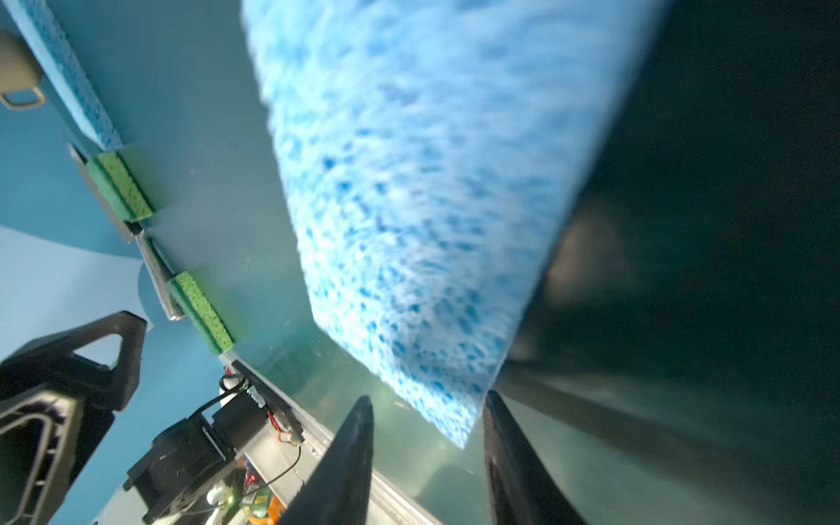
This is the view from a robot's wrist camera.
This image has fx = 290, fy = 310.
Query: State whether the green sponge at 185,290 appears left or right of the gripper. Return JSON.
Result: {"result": "left"}
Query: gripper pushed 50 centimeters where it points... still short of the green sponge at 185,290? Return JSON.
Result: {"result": false}
